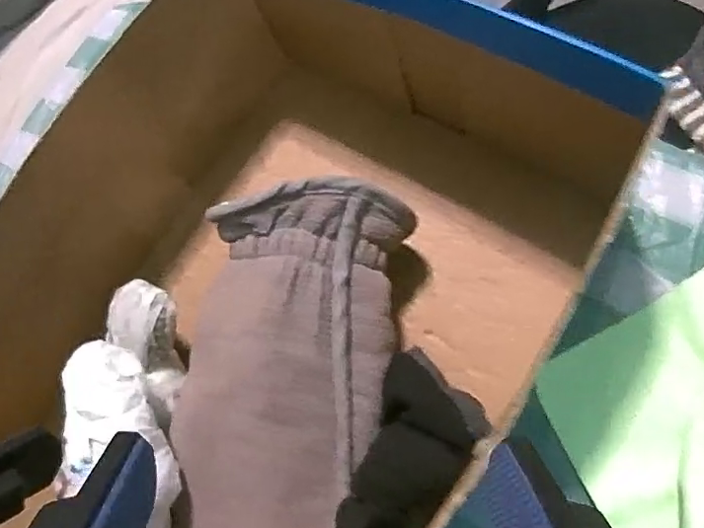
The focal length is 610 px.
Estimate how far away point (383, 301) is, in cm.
26.2
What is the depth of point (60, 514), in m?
0.088
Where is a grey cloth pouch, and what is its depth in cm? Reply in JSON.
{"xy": [296, 338], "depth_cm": 25.2}
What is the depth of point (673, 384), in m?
0.244
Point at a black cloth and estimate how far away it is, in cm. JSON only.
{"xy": [423, 445], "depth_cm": 23.2}
